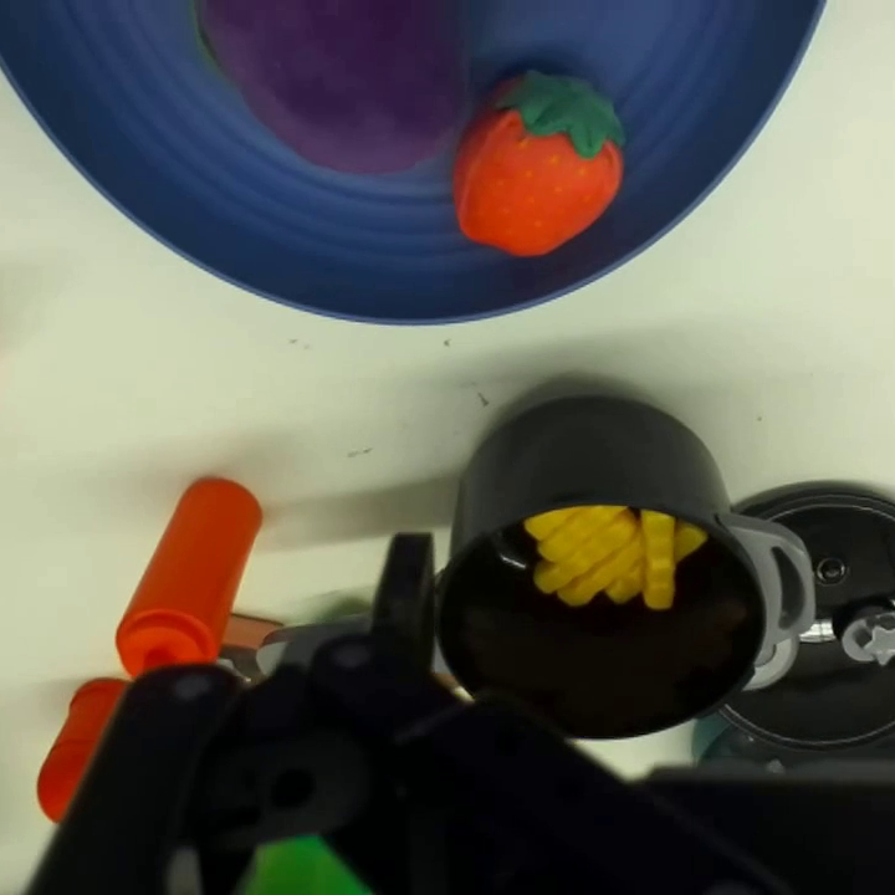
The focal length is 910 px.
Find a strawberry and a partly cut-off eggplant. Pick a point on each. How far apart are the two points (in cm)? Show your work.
Strawberry: at (540, 175), depth ≈ 26.8 cm
Partly cut-off eggplant: at (359, 88), depth ≈ 29.9 cm
Gap in the image plane ≈ 6.9 cm
Depth gap = 29.9 - 26.8 = 3.1 cm
Total distance = √(gap in the image plane² + depth gap²) = √(6.9² + 3.1²) = 7.6 cm
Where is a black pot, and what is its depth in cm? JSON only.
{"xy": [588, 460], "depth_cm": 30.8}
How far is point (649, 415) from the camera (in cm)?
34.1
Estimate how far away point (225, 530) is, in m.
0.363
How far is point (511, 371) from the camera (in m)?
0.361
